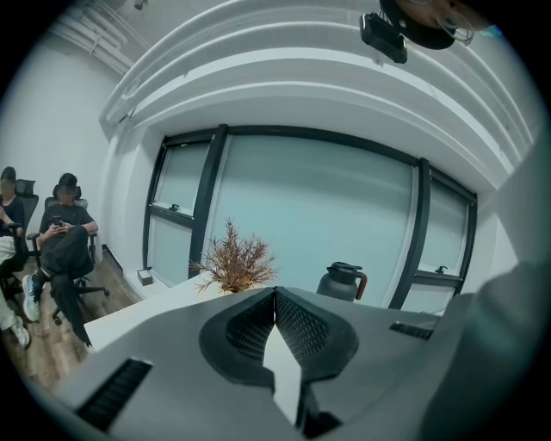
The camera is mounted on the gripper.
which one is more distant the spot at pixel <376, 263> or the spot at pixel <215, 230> the spot at pixel <215, 230>
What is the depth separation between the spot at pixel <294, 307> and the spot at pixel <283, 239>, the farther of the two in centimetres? 86.0 cm
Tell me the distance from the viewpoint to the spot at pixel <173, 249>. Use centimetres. 118.7 cm
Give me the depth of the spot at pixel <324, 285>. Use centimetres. 40.4 cm
